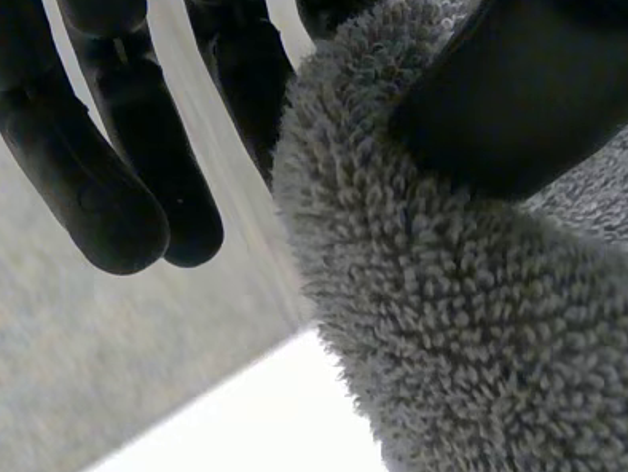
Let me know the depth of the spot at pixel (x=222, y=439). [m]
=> It's 0.583 m away.
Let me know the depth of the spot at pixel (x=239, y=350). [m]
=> Somewhere near 0.715 m.
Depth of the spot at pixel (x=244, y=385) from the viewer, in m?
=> 0.675 m or so.
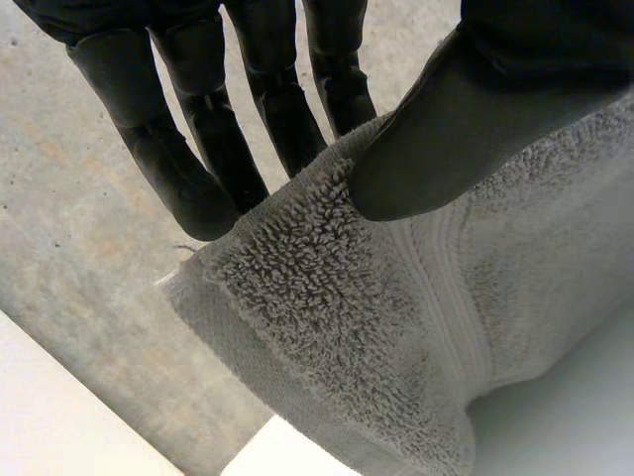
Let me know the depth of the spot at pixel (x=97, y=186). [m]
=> It's 0.638 m away.
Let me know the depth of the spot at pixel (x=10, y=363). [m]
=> Somewhere near 0.528 m.
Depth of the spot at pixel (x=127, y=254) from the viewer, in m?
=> 0.648 m or so.
